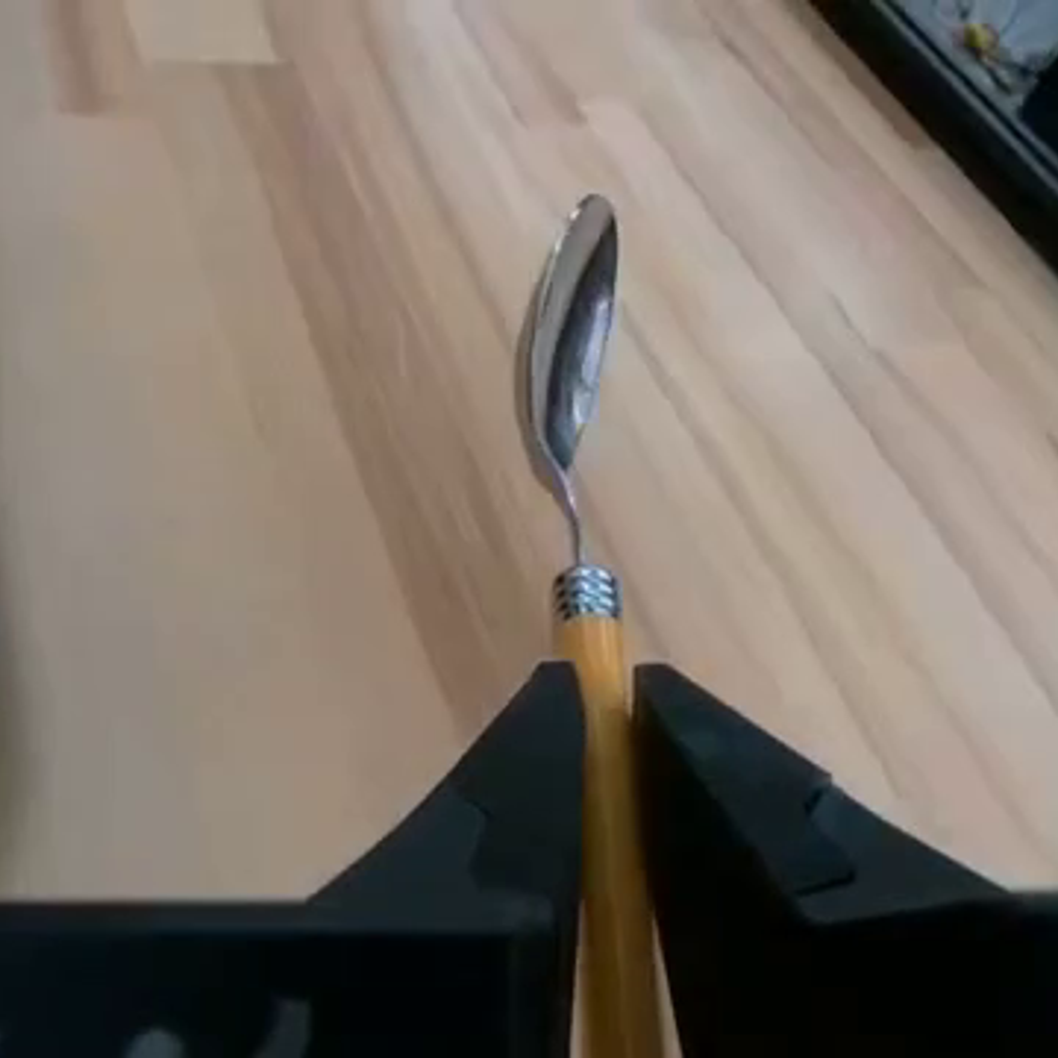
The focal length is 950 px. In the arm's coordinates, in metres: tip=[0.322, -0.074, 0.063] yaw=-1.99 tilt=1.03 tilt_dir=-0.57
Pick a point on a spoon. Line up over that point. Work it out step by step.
Spoon: pixel (574, 336)
Spot straight below the gripper: (472, 897)
Offset right in the image: about -0.004 m
Offset up in the image: about 0.052 m
Image right, in the arm's axes = (cos(yaw), sin(yaw)) = (cos(-1.99), sin(-1.99)) = (-0.407, -0.913)
Image up, in the arm's axes = (-sin(yaw), cos(yaw)) = (0.913, -0.407)
Move = offset right * image right + offset up * image up = -0.004 * (-0.407, -0.913) + 0.052 * (0.913, -0.407) = (0.049, -0.018) m
Target = tip + move = (0.322, -0.074) + (0.049, -0.018) = (0.371, -0.092) m
Distance to move = sqrt(0.049^2 + (-0.018)^2) = 0.052 m
Already lined up (within 0.02 m)? 0.052 >= 0.02, so no
